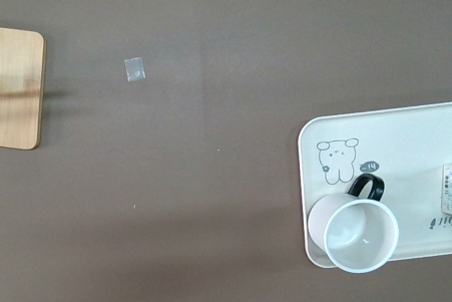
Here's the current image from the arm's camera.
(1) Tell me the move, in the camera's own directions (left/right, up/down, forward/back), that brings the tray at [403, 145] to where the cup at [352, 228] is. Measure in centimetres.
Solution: Left by 6.6 centimeters, down by 11.9 centimeters, forward by 1.8 centimeters
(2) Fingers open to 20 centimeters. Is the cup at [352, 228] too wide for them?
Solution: No
